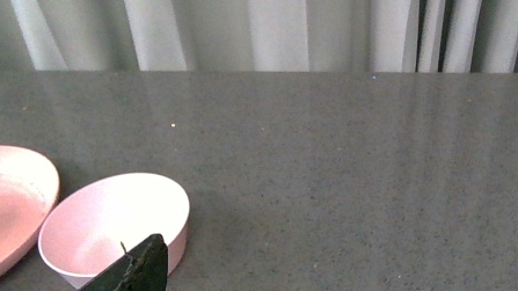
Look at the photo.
Going 0.14 meters along the direction the fingers point: short of the bowl at pixel x=112, y=213 still? (Y/N) -> Y.
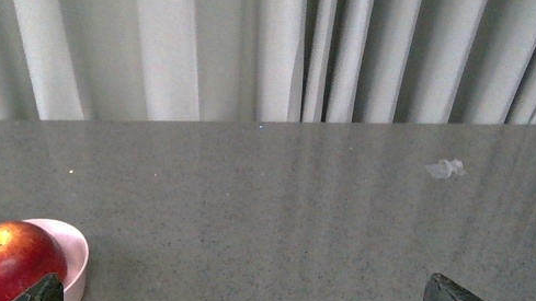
Going 0.3 meters along the direction the fingers point: short of the apple at pixel x=13, y=254 still? (Y/N) -> N.
